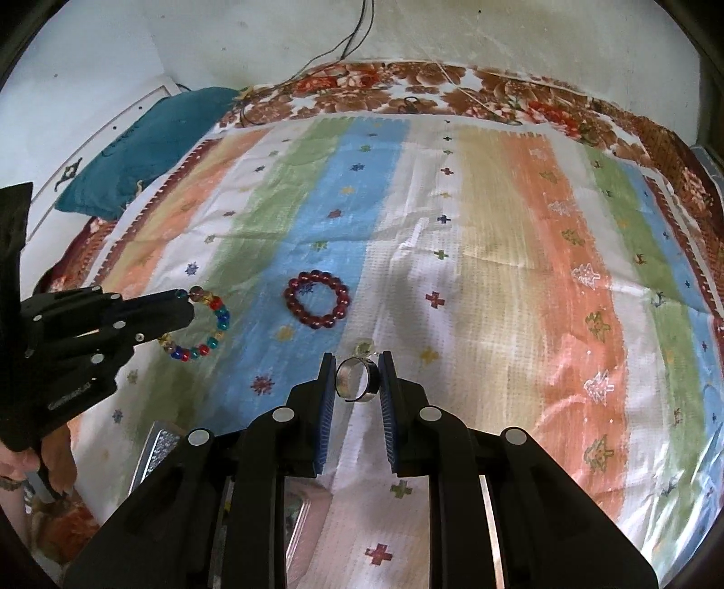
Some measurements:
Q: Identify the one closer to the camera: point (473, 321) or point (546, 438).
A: Point (546, 438)
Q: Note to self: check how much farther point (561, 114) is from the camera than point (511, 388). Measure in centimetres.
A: 24.3 cm
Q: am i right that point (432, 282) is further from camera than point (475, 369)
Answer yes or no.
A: Yes
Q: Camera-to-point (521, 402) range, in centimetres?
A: 20.0 cm
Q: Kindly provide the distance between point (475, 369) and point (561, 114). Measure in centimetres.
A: 70.0 cm
